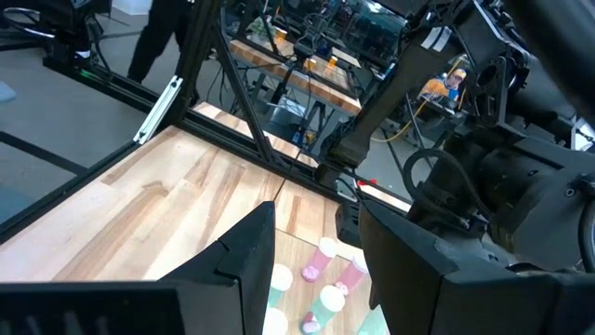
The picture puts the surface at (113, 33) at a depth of 3041 mm.
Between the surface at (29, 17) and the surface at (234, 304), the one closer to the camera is the surface at (234, 304).
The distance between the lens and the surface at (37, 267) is 308 mm.
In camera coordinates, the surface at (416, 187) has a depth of 297 mm.
